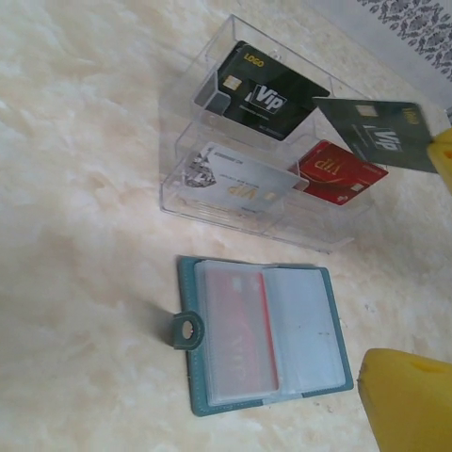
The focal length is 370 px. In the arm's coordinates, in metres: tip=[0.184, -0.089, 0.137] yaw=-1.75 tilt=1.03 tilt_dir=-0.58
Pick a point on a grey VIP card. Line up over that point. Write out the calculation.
Grey VIP card: pixel (222, 178)
Where the gripper would land: (42, 386)
Gap right in the image ≈ 0.101 m
Gap up in the image ≈ 0.146 m
Image right, in the arm's axes = (cos(yaw), sin(yaw)) = (cos(-1.75), sin(-1.75)) = (-0.178, -0.984)
Image up, in the arm's axes = (-sin(yaw), cos(yaw)) = (0.984, -0.178)
Move = gap right × image right + gap up × image up = 0.101 × (-0.178, -0.984) + 0.146 × (0.984, -0.178) = (0.126, -0.125) m
New position = tip + move = (0.184, -0.089) + (0.126, -0.125) = (0.310, -0.214) m
Length of the move = √(0.126² + (-0.125)²) = 0.177 m
Lined up before the move (within 0.02 m)? 0.177 ≥ 0.02, so no
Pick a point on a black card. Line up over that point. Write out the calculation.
Black card: pixel (262, 94)
Where the gripper would land: (42, 386)
Gap right in the image ≈ 0.104 m
Gap up in the image ≈ 0.195 m
Image right, in the arm's axes = (cos(yaw), sin(yaw)) = (cos(-1.75), sin(-1.75)) = (-0.178, -0.984)
Image up, in the arm's axes = (-sin(yaw), cos(yaw)) = (0.984, -0.178)
Move = gap right × image right + gap up × image up = 0.104 × (-0.178, -0.984) + 0.195 × (0.984, -0.178) = (0.173, -0.137) m
New position = tip + move = (0.184, -0.089) + (0.173, -0.137) = (0.357, -0.226) m
Length of the move = √(0.173² + (-0.137)²) = 0.221 m
Lined up before the move (within 0.02 m)? 0.221 ≥ 0.02, so no
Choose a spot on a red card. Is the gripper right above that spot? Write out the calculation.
Red card: pixel (337, 174)
Where the gripper would land: (42, 386)
Gap right in the image ≈ 0.210 m
Gap up in the image ≈ 0.176 m
Image right, in the arm's axes = (cos(yaw), sin(yaw)) = (cos(-1.75), sin(-1.75)) = (-0.178, -0.984)
Image up, in the arm's axes = (-sin(yaw), cos(yaw)) = (0.984, -0.178)
Move = gap right × image right + gap up × image up = 0.210 × (-0.178, -0.984) + 0.176 × (0.984, -0.178) = (0.136, -0.238) m
New position = tip + move = (0.184, -0.089) + (0.136, -0.238) = (0.320, -0.327) m
Length of the move = √(0.136² + (-0.238)²) = 0.274 m
Lined up (within 0.02 m)? 0.274 ≥ 0.02, so no
